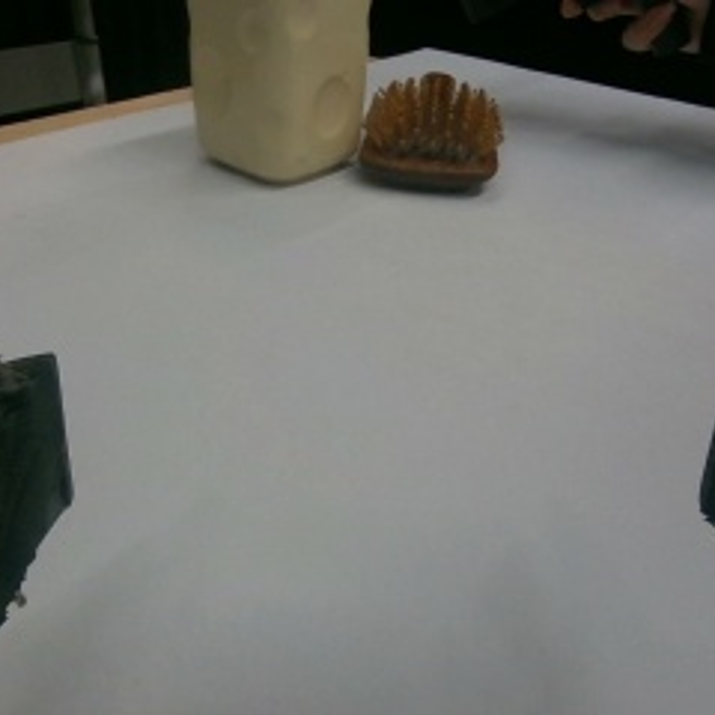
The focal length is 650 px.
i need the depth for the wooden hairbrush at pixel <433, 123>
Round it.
The camera is 0.39 meters from the wooden hairbrush at pixel <433, 123>.
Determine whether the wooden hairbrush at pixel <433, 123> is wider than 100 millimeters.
no
